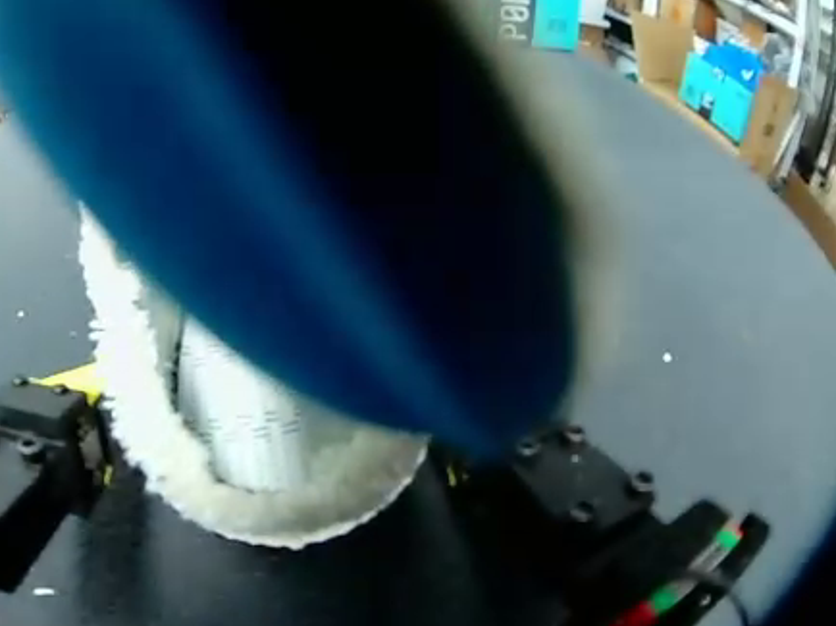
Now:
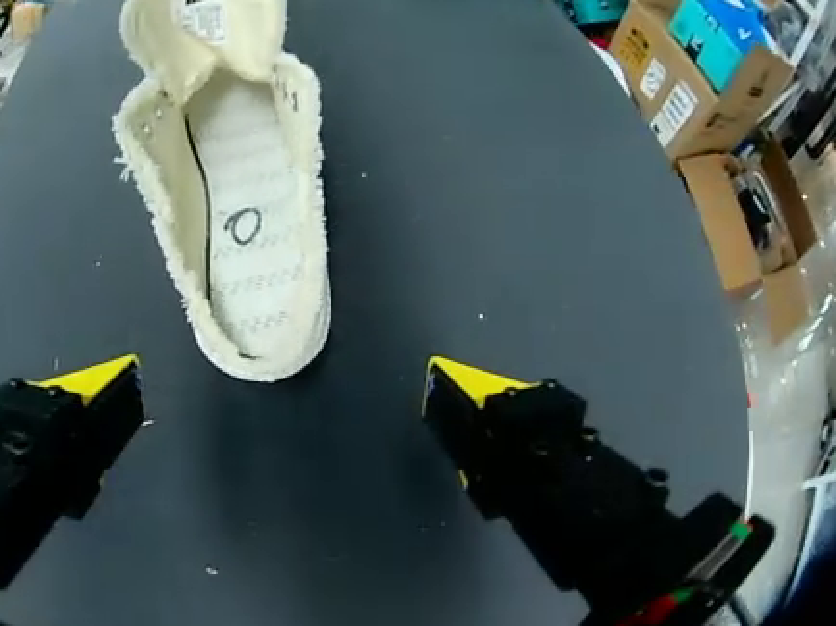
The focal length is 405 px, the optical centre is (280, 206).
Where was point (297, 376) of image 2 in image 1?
[372, 523]
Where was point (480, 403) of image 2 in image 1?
on the gripper
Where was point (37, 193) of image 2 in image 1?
out of view
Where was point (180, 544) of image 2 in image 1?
out of view
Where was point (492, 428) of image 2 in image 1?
on the gripper
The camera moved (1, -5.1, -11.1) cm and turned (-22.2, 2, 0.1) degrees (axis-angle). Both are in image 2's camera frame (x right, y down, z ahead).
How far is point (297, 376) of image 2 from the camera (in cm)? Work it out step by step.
Match in image 1: (372, 523)
Lens distortion: too large to triangulate
Depth by eye ≈ 20.9 cm
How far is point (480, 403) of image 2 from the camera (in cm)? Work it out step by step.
Match in image 1: it moves with the camera, so can't triangulate
Depth by eye ≈ 7.0 cm
